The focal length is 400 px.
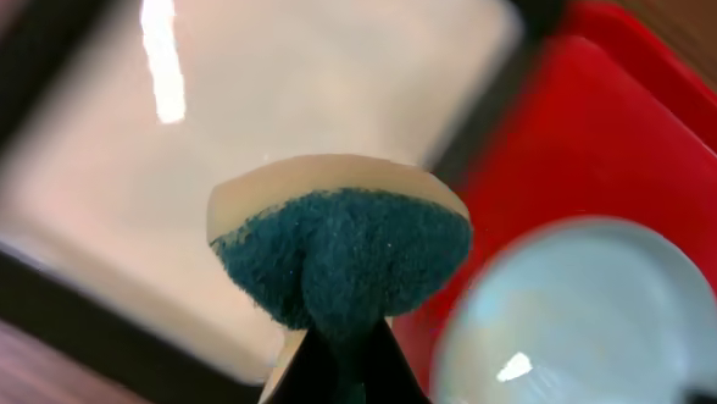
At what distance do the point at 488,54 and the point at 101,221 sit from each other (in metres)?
0.22

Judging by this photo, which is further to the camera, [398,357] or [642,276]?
[642,276]

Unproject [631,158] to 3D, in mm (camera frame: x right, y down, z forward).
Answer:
(166, -27, 241)

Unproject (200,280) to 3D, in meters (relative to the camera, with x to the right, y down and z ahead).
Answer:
(-0.081, 0.040, 0.201)

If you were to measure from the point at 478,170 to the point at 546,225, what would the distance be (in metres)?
0.06

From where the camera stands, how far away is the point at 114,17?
0.602 ft

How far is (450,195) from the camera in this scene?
219 millimetres

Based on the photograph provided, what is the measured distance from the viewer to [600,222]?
24.1cm

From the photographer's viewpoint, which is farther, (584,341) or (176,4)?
(584,341)

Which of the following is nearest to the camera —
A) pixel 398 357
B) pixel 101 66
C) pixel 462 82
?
pixel 398 357

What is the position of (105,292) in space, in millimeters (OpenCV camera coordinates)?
(-125, 45, 193)

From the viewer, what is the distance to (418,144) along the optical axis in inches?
8.49

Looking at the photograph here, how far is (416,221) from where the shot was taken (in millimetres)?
85

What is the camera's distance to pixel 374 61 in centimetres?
20.8

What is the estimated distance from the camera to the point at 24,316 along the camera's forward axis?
0.18 metres

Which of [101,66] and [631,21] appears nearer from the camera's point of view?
[101,66]

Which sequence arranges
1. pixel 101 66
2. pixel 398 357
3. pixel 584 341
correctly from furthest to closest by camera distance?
1. pixel 584 341
2. pixel 101 66
3. pixel 398 357

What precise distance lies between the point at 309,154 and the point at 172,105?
7.1 centimetres

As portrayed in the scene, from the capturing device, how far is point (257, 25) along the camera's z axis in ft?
0.64

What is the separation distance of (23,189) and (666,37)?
0.36 meters

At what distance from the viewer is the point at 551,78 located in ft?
0.75

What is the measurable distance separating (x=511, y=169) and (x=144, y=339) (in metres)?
0.22

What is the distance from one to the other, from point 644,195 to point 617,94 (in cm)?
6.5
